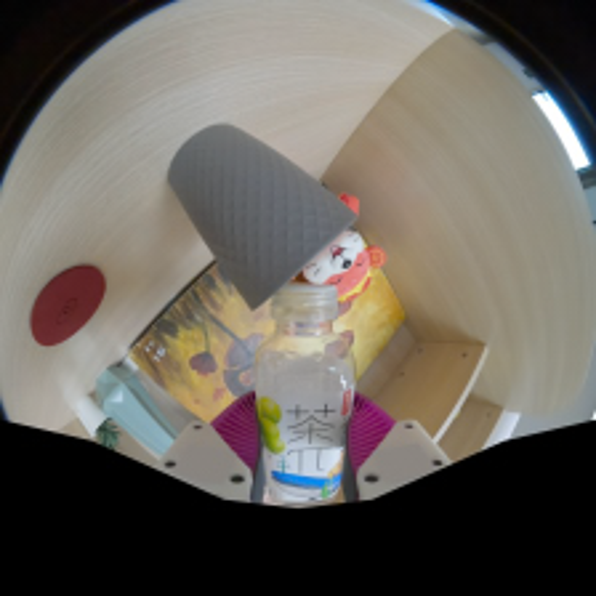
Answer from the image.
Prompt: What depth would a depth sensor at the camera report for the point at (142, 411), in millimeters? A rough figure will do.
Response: ~284 millimetres

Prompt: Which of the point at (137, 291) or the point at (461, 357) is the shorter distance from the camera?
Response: The point at (137, 291)

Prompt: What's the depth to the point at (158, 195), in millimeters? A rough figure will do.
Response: ~127 millimetres

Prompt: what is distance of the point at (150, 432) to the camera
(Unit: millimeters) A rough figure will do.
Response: ~278 millimetres

